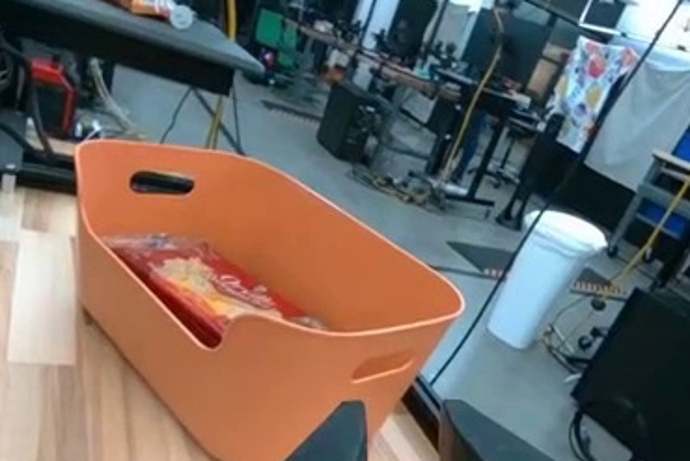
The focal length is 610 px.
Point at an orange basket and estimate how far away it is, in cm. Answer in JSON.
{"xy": [250, 391], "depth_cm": 34.3}
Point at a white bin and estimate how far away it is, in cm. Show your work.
Pixel: (565, 241)
Opposite edges: (516, 259), (561, 293)
Size in pixels = √((561 − 516)² + (293 − 259)²) = 56 px
Real size ≈ 25.0 cm
Distance = focal length × real size / size in pixels = 610 × 25.0 / 56 = 272.3 cm
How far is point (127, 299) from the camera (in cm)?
39.8
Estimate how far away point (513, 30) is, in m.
4.091
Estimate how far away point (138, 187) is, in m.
0.493
